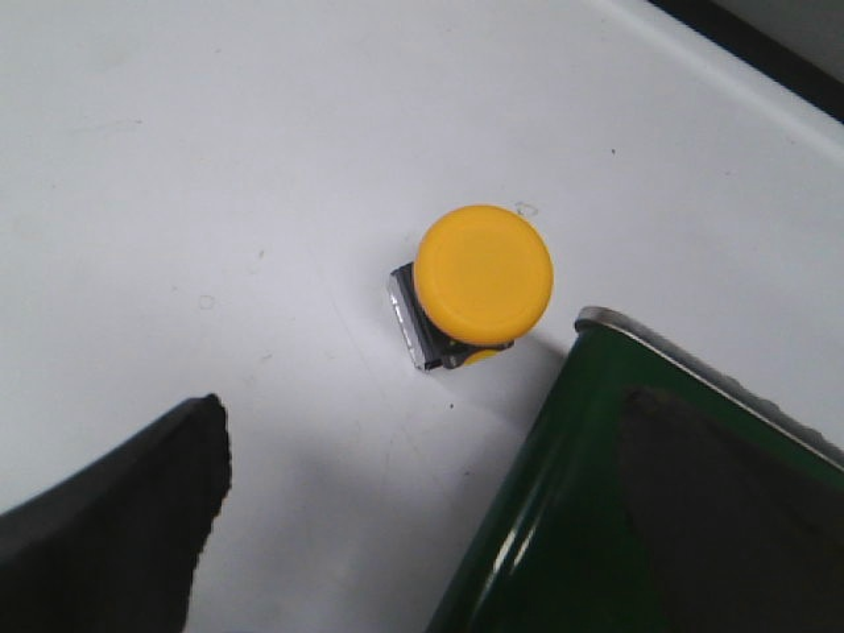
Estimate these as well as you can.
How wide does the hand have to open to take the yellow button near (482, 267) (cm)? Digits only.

3.7

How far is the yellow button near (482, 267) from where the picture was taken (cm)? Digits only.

17.2

